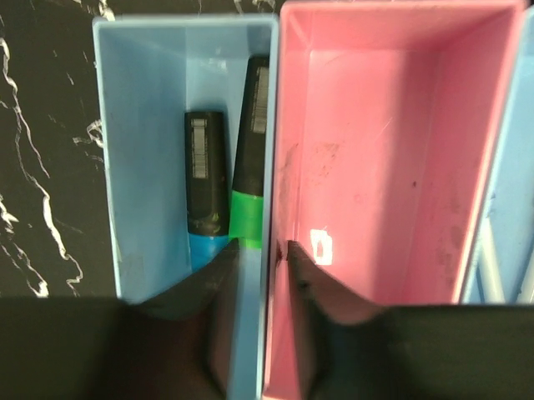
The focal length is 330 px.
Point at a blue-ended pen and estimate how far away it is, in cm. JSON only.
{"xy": [206, 181], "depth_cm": 19.1}
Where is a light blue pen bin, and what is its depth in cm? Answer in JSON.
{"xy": [163, 67], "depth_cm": 17.3}
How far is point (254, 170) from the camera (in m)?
0.174
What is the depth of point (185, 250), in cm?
22.0
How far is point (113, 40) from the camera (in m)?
0.141
